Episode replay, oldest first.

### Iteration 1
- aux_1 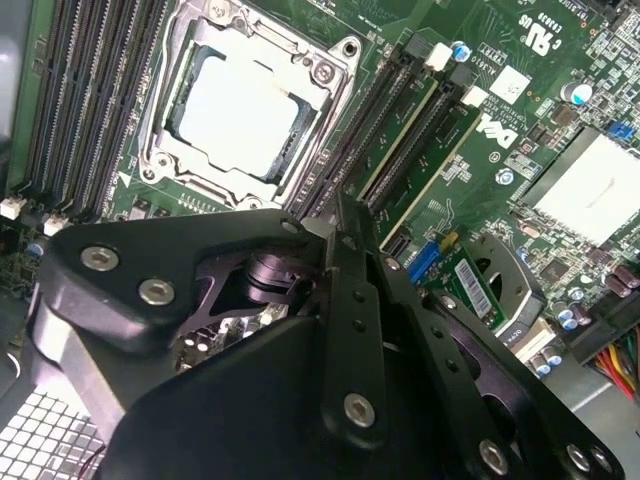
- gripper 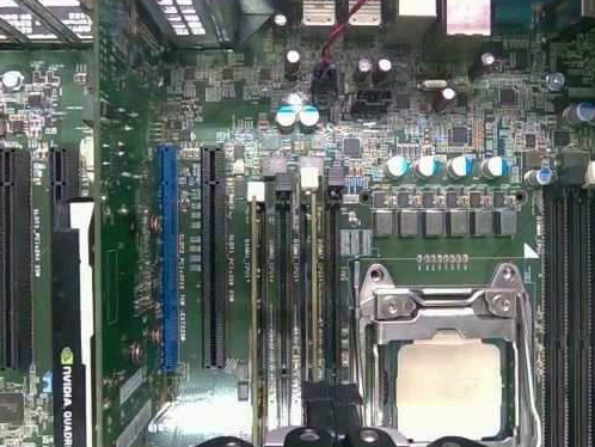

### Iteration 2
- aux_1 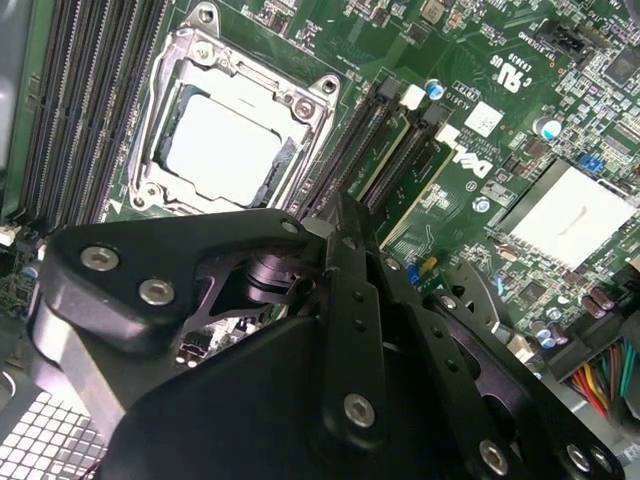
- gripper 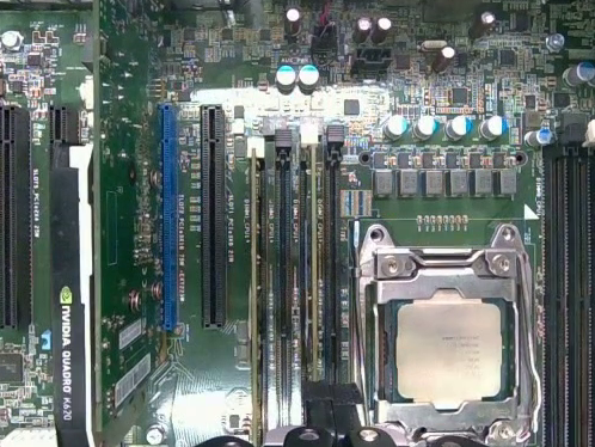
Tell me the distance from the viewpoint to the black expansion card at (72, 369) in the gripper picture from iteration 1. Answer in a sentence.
Seen from the camera, the black expansion card at (72, 369) in the gripper picture from iteration 1 lies at a depth of 0.128 metres.
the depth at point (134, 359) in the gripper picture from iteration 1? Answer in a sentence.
From where the picture was taken, point (134, 359) in the gripper picture from iteration 1 is about 0.150 metres away.
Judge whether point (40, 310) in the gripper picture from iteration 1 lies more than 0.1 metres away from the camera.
Yes
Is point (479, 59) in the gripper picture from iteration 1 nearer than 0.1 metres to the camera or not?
No
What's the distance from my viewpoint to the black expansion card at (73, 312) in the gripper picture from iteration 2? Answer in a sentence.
The range from the camera to the black expansion card at (73, 312) in the gripper picture from iteration 2 is 0.128 metres.
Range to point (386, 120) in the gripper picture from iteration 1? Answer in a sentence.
The estimated depth of point (386, 120) in the gripper picture from iteration 1 from the camera is 0.200 metres.
